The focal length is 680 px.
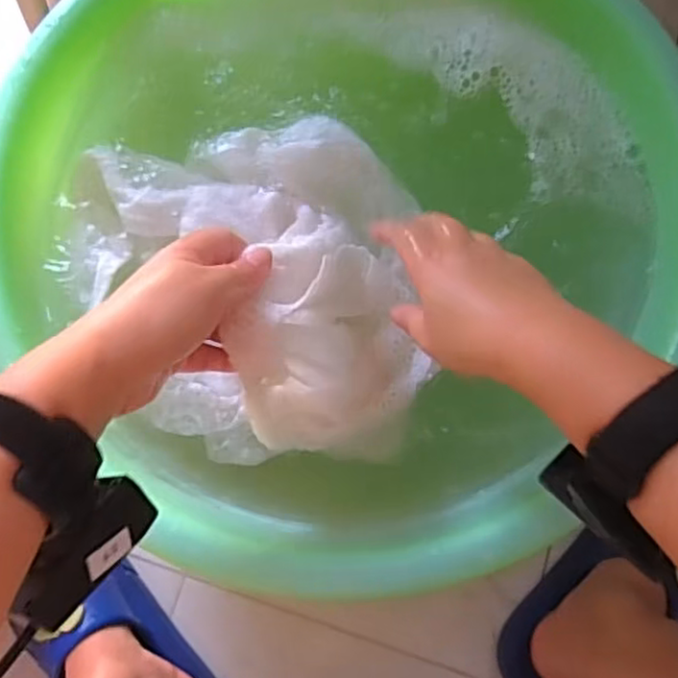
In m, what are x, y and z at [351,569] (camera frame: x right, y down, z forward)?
(0.008, 0.138, 0.407)

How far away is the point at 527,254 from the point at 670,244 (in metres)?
0.09

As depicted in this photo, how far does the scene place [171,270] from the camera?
32.7 cm

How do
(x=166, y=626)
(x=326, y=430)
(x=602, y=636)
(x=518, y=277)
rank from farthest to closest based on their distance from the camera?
(x=166, y=626) → (x=602, y=636) → (x=326, y=430) → (x=518, y=277)

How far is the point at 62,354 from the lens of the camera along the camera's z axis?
0.913 ft

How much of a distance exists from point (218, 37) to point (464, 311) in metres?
0.32

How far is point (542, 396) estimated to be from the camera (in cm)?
30.2

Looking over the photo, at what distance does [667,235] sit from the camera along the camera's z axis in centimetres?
46.9

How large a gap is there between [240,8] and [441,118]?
0.17 metres

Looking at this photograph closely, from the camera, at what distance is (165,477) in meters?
0.45

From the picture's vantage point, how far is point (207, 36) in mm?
519

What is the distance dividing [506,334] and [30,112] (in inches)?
14.12

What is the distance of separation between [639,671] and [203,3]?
574mm

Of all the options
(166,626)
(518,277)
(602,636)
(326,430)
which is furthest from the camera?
(166,626)

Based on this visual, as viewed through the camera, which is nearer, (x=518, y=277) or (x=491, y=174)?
(x=518, y=277)

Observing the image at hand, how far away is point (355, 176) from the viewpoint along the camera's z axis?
0.50 metres

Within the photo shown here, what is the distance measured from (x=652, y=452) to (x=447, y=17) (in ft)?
1.31

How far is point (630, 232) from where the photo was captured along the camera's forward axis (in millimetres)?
486

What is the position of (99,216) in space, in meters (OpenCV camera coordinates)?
(-0.177, -0.090, 0.504)

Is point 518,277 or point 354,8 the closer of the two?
point 518,277

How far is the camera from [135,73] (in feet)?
1.68

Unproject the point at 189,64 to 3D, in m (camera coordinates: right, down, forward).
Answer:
(-0.113, -0.207, 0.516)

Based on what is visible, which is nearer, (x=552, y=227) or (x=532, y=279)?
(x=532, y=279)
